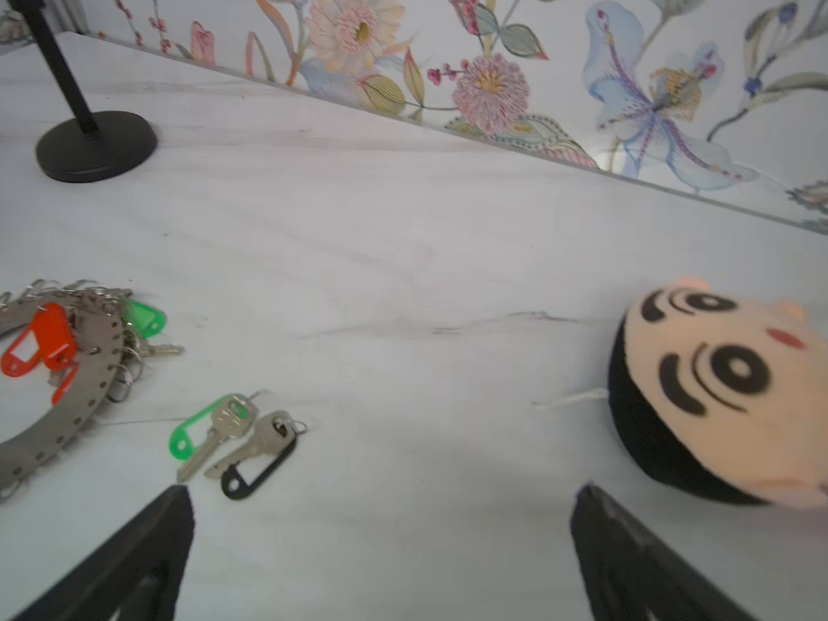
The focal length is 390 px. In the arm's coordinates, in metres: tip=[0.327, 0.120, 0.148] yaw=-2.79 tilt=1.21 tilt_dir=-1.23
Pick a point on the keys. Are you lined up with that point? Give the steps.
Keys: pixel (226, 422)
Where the gripper would land if it went straight down: (367, 589)
Gap right in the image ≈ -0.090 m
Gap up in the image ≈ 0.080 m
Image right, in the arm's axes = (cos(yaw), sin(yaw)) = (cos(-2.79), sin(-2.79)) = (-0.939, -0.344)
Image up, in the arm's axes = (-sin(yaw), cos(yaw)) = (0.344, -0.939)
Move = gap right × image right + gap up × image up = -0.090 × (-0.939, -0.344) + 0.080 × (0.344, -0.939) = (0.112, -0.044) m
Goal = tip + move = (0.327, 0.120) + (0.112, -0.044) = (0.439, 0.076) m
Length of the move = √(0.112² + (-0.044)²) = 0.120 m
Lined up (within 0.02 m)? 0.120 ≥ 0.02, so no
